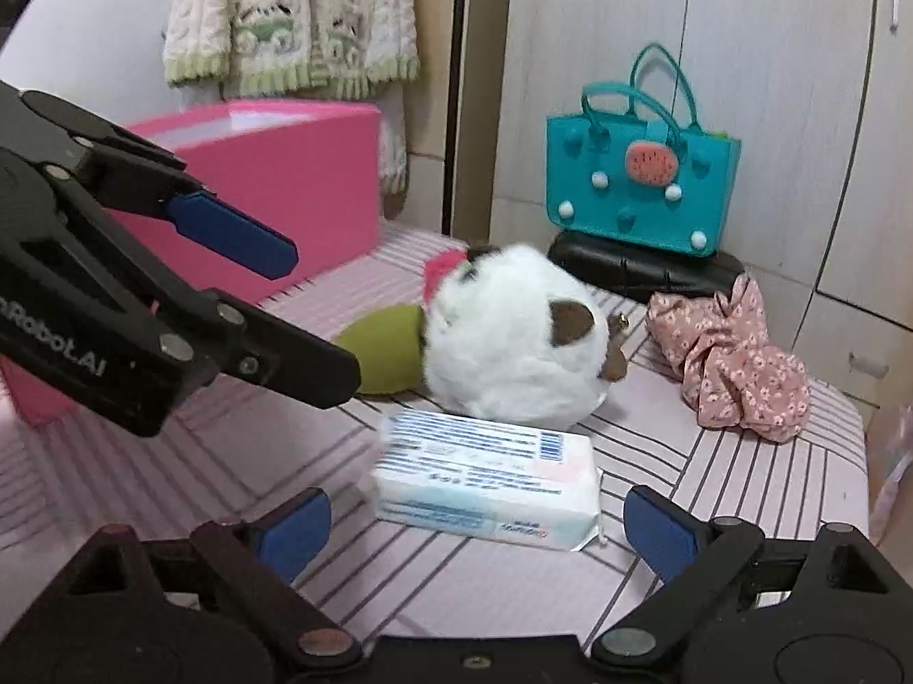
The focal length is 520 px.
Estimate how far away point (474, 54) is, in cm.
105.7
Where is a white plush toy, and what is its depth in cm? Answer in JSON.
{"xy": [519, 345], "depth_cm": 18.4}
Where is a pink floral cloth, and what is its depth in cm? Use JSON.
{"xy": [737, 379], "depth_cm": 22.1}
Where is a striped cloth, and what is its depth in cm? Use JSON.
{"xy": [68, 463], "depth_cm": 17.7}
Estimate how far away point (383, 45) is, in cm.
94.0
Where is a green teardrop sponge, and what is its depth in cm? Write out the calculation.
Position in the image: (385, 339)
Endpoints: (378, 309), (378, 395)
Size in the image = 395 − 309 = 86 px
Physical size ≈ 3.9 cm
Distance from the camera = focal length × physical size / size in the image = 520 × 3.9 / 86 = 23.6 cm
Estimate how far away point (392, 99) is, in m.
1.106
